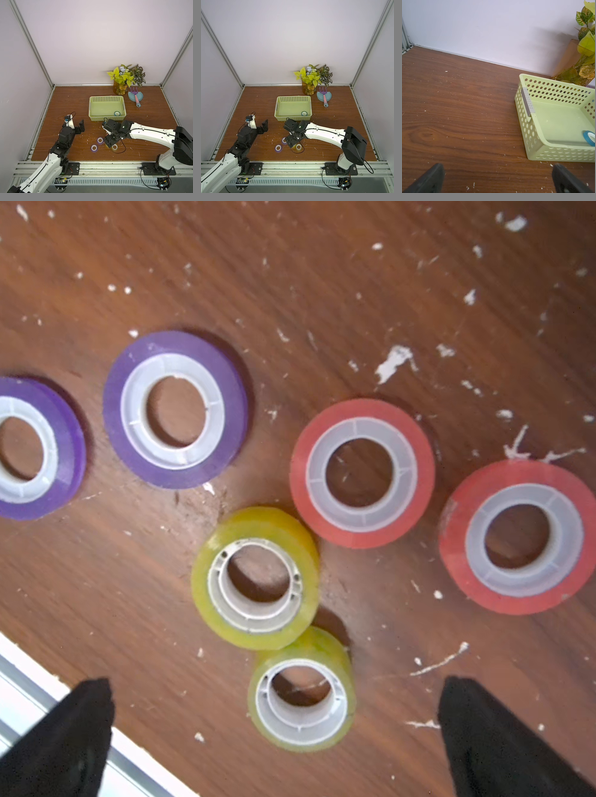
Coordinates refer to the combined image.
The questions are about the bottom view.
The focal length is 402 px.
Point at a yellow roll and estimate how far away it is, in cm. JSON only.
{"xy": [204, 587], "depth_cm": 15.5}
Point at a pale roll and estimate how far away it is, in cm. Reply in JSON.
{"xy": [301, 728], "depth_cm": 16.5}
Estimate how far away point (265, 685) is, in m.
0.162
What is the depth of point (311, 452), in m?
0.153
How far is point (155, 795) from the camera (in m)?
0.193
